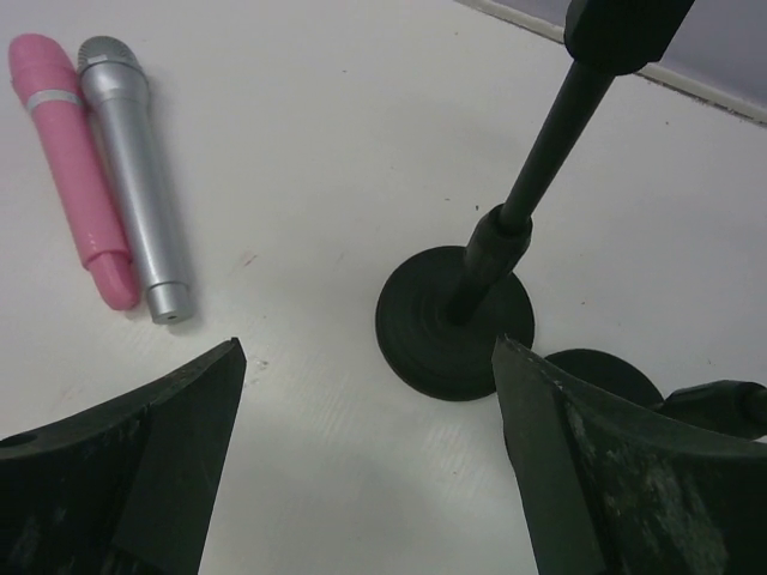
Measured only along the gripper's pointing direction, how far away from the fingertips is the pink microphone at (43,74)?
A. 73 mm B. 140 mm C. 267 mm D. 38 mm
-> C
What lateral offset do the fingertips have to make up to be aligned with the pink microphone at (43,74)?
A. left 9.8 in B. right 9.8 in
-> A
